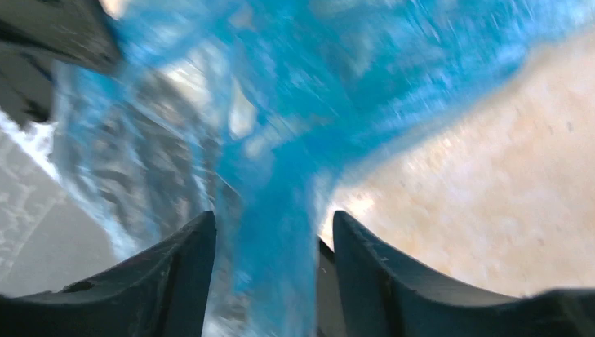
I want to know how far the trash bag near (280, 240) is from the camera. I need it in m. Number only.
0.249
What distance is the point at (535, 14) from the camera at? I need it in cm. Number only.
17.9
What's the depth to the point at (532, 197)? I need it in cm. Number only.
21.4
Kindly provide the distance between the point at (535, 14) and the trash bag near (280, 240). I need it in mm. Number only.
196
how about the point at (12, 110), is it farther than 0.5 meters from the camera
no
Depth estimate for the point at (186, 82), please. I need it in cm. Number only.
22.7
